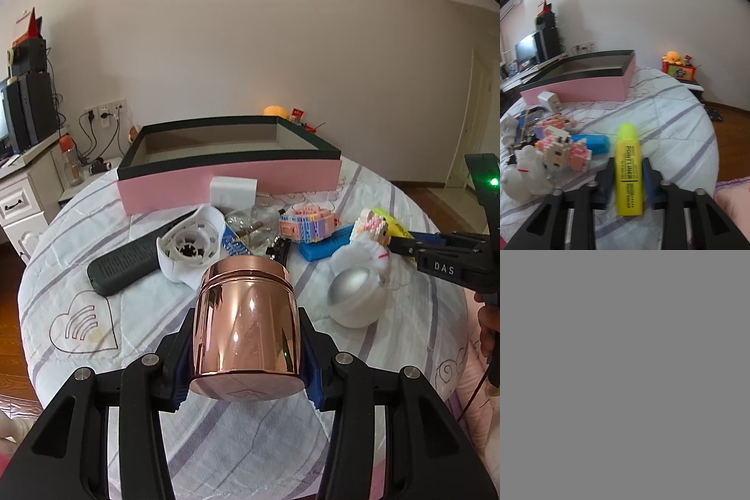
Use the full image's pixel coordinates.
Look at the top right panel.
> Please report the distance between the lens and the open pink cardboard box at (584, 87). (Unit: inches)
Roughly 7.6 inches.
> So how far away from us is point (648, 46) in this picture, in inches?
The depth is 40.4 inches.
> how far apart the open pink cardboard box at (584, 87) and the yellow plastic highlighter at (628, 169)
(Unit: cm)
They're about 15.9 centimetres apart.
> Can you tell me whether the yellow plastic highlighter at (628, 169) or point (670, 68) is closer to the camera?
The yellow plastic highlighter at (628, 169) is nearer.
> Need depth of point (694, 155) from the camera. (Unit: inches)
Looks like 4.6 inches.
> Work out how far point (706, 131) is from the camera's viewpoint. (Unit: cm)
Around 14.2 centimetres.
